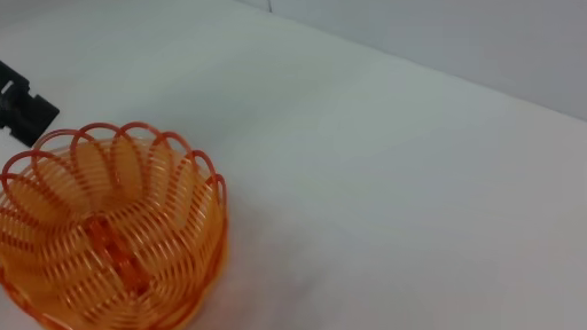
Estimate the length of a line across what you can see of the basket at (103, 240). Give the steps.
Real span: about 12.9 cm
Opposite edges: (25, 311), (195, 150)
Span in the image = sqrt((195 - 25)^2 + (311 - 150)^2) = 234 px
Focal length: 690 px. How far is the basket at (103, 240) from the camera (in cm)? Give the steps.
Distance from the camera = focal length * real span / span in the image = 690 * 12.9 / 234 = 38.0 cm
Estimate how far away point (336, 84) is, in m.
0.54
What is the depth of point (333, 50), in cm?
58.2
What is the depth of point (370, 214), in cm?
41.1
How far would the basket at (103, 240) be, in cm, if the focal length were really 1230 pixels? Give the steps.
Distance from the camera = focal length * real span / span in the image = 1230 * 12.9 / 234 = 67.8 cm
